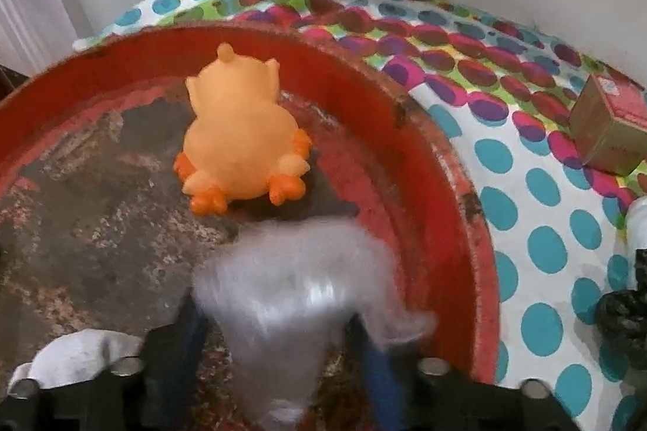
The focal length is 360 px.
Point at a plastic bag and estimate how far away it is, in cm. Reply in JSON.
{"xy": [281, 292], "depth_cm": 9.2}
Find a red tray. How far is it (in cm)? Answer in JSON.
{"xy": [66, 175], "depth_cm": 19.9}
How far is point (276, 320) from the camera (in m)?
0.09
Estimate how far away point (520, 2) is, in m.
0.23
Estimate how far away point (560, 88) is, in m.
0.20
